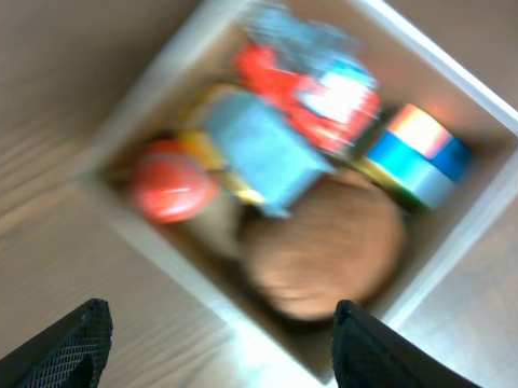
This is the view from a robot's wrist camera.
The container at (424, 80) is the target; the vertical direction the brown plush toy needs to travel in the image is up.
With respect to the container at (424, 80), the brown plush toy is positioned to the left in the frame.
